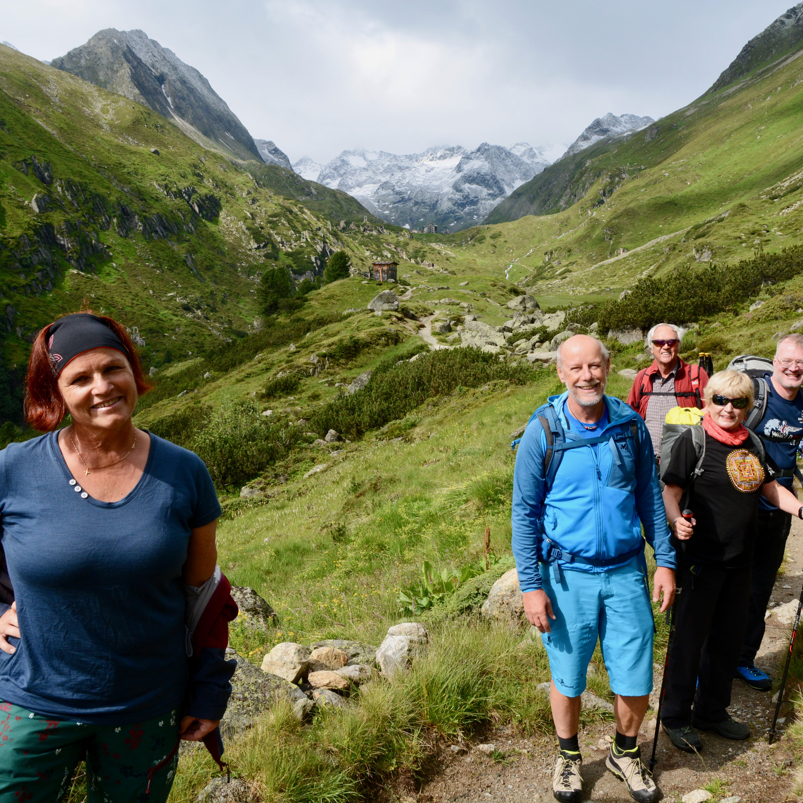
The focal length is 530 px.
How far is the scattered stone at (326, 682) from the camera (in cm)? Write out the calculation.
Opposite edges: (307, 678), (350, 682)
True size ≈ 39.8 cm
Apparent size = √((350 - 307)² + (682 - 678)²) = 43 px
Depth = focal length · true size / apparent size = 530 · 39.8 / 43 = 490.6 cm
